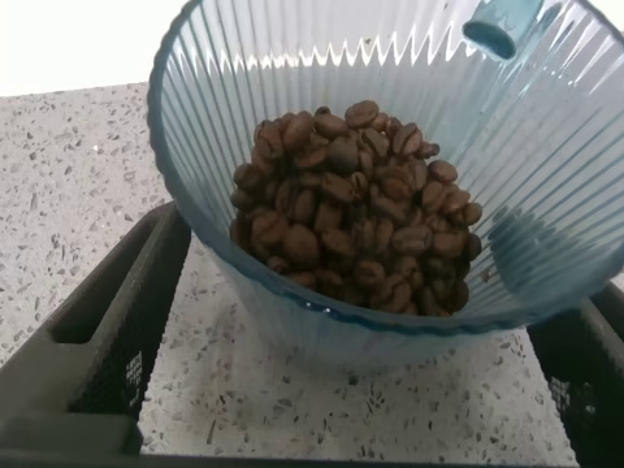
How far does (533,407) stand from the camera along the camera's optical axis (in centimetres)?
14.9

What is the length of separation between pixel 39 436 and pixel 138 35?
0.184 m

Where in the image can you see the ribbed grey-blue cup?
(415, 169)

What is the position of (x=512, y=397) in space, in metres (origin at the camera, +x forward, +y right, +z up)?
(0.150, 0.072, -0.058)

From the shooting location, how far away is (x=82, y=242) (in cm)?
16.9

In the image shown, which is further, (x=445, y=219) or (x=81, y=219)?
(x=81, y=219)

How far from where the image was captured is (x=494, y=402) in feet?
0.488

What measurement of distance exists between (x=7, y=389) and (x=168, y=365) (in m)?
0.087

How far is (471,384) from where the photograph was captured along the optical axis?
0.151 m

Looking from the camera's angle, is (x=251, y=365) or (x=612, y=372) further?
(x=251, y=365)

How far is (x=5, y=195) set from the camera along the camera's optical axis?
0.177m

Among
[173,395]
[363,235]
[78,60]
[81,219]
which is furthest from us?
[78,60]

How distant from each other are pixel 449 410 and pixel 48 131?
20.6cm

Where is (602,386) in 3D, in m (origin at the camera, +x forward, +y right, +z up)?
(0.080, 0.055, -0.029)

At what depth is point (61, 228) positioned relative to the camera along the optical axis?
172 mm

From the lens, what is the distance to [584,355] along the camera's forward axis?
0.085 m

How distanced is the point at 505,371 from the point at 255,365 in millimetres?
91

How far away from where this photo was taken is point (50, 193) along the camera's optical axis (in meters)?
0.178
